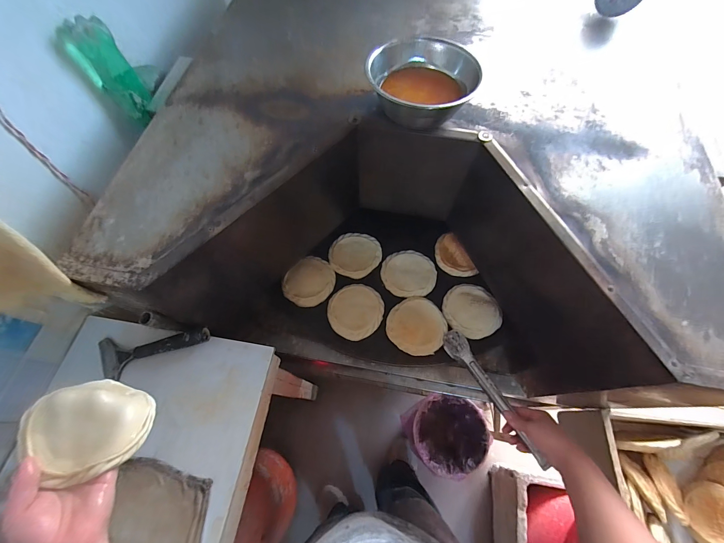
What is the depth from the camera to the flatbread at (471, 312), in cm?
72.4
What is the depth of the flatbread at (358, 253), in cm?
80.1
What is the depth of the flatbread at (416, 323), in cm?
70.8
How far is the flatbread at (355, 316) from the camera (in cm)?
73.0
